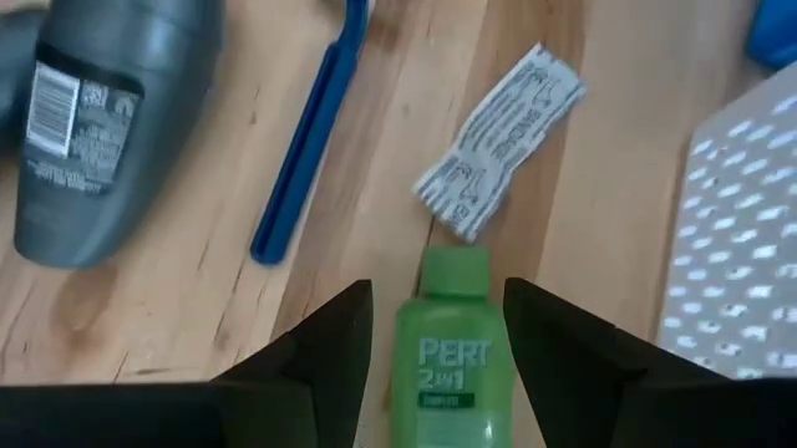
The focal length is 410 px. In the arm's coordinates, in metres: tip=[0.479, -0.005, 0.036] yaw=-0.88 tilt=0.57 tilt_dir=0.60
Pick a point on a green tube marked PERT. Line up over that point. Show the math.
Green tube marked PERT: at (445, 361)
Going straight down, the gripper lands at: (436, 294)
Gap right in the image ≈ 0.003 m
Gap up in the image ≈ -0.020 m
Image right, in the arm's axes = (cos(yaw), sin(yaw)) = (cos(-0.88), sin(-0.88)) = (0.637, -0.771)
Image up, in the arm's axes = (-sin(yaw), cos(yaw)) = (0.771, 0.637)
Move = gap right * image right + gap up * image up = 0.003 * (0.637, -0.771) + (-0.020) * (0.771, 0.637) = (-0.014, -0.015) m
New position = tip + move = (0.479, -0.005) + (-0.014, -0.015) = (0.465, -0.020) m
Distance to move = sqrt((-0.014)^2 + (-0.015)^2) = 0.021 m
Lined up to begin with (within 0.02 m)? 0.021 >= 0.02, so no
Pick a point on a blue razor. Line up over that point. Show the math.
Blue razor: at (305, 148)
Going straight down, the gripper lands at: (436, 294)
Gap right in the image ≈ -0.045 m
Gap up in the image ≈ 0.051 m
Image right, in the arm's axes = (cos(yaw), sin(yaw)) = (cos(-0.88), sin(-0.88)) = (0.637, -0.771)
Image up, in the arm's axes = (-sin(yaw), cos(yaw)) = (0.771, 0.637)
Move = gap right * image right + gap up * image up = -0.045 * (0.637, -0.771) + 0.051 * (0.771, 0.637) = (0.011, 0.067) m
New position = tip + move = (0.479, -0.005) + (0.011, 0.067) = (0.490, 0.062) m
Distance to move = sqrt(0.011^2 + 0.067^2) = 0.068 m
Lined up to begin with (within 0.02 m)? 0.068 >= 0.02, so no
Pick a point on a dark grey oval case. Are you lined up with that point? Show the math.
Dark grey oval case: at (101, 125)
Going straight down, the gripper lands at: (436, 294)
Gap right in the image ≈ -0.100 m
Gap up in the image ≈ 0.048 m
Image right, in the arm's axes = (cos(yaw), sin(yaw)) = (cos(-0.88), sin(-0.88)) = (0.637, -0.771)
Image up, in the arm's axes = (-sin(yaw), cos(yaw)) = (0.771, 0.637)
Move = gap right * image right + gap up * image up = -0.100 * (0.637, -0.771) + 0.048 * (0.771, 0.637) = (-0.027, 0.108) m
New position = tip + move = (0.479, -0.005) + (-0.027, 0.108) = (0.452, 0.103) m
Distance to move = sqrt((-0.027)^2 + 0.108^2) = 0.111 m
Lined up (within 0.02 m)? 0.111 >= 0.02, so no
